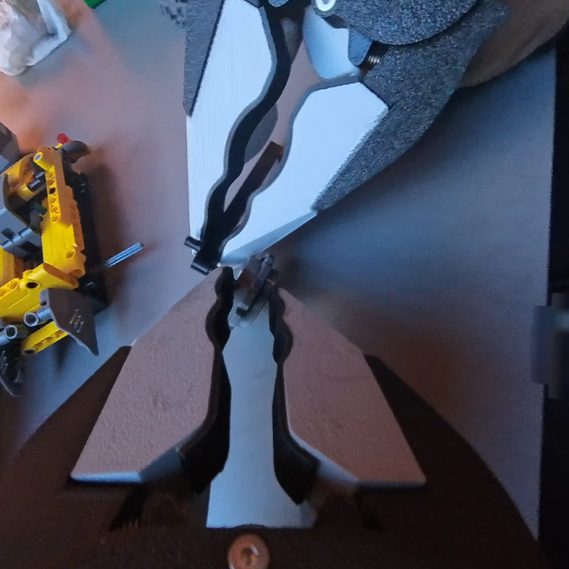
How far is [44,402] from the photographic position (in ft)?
0.635

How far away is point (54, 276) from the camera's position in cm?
17.4

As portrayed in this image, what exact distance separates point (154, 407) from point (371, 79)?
0.116 metres

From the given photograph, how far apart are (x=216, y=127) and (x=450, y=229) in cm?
11.1

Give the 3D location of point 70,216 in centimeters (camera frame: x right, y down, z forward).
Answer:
(-13.2, -4.0, 20.5)

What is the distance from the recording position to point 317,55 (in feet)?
0.464

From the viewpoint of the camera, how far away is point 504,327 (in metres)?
0.143

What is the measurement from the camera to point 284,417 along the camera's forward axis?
0.074 meters

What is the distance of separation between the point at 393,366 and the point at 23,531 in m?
0.133

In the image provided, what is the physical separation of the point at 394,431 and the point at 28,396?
8.99 inches

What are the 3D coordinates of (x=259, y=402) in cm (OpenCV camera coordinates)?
(-1.2, 5.7, 15.7)

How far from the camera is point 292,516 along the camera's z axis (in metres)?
0.133

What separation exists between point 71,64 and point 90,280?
0.961 ft

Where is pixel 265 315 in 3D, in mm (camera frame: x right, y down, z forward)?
(-11, 17, 175)

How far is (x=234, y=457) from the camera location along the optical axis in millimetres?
150

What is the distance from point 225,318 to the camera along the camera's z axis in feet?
0.387

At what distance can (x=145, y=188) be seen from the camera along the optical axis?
245mm
